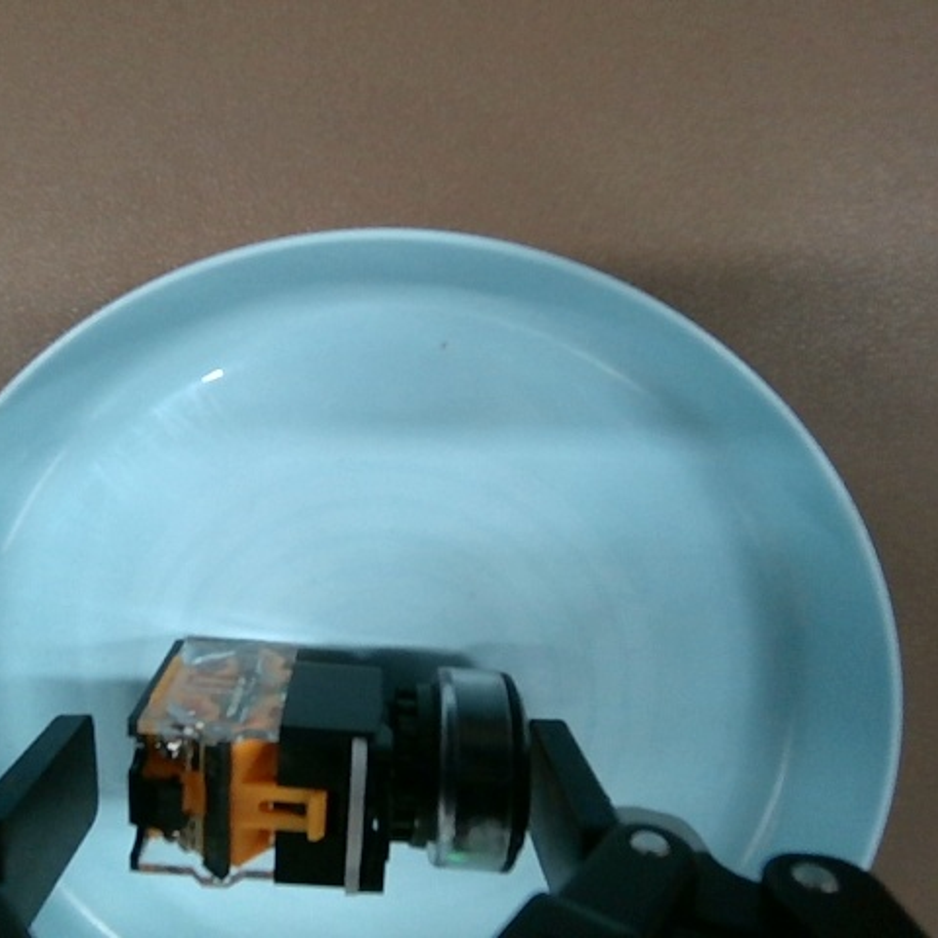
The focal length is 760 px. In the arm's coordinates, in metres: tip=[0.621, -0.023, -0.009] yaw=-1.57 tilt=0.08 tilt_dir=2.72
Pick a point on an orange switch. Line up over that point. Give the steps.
Orange switch: at (323, 772)
Where the gripper would land: (310, 763)
Gap right in the picture ≈ 0.006 m
Gap up in the picture ≈ 0.020 m
Picture right, in the arm's axes = (cos(yaw), sin(yaw)) = (cos(-1.57), sin(-1.57)) = (0.001, -1.000)
Picture up, in the arm's axes = (-sin(yaw), cos(yaw)) = (1.000, 0.001)
Move = gap right × picture right + gap up × picture up = 0.006 × (0.001, -1.000) + 0.020 × (1.000, 0.001) = (0.020, -0.006) m
Goal = tip + move = (0.621, -0.023) + (0.020, -0.006) = (0.641, -0.029) m
Distance to move = √(0.020² + (-0.006)²) = 0.021 m
Lined up before moving (within 0.02 m)? 0.021 ≥ 0.02, so no
